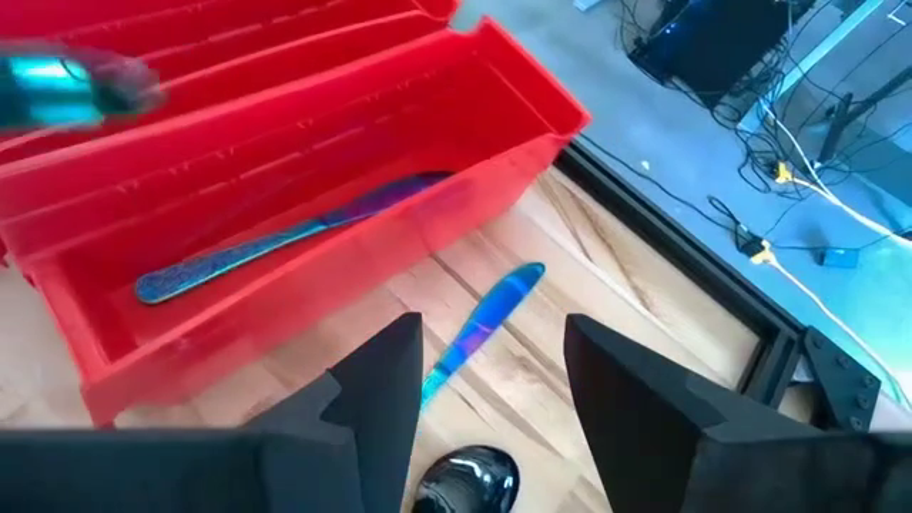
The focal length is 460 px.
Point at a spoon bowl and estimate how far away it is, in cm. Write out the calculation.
Location: (470, 478)
Endpoints: (421, 479), (519, 479)
Apparent size = 519 - 421 = 98 px
True size ≈ 5.9 cm
Distance from the camera = focal length × true size / apparent size = 460 × 5.9 / 98 = 27.7 cm
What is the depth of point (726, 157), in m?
2.065
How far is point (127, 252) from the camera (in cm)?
25.1
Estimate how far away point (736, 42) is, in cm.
199.5
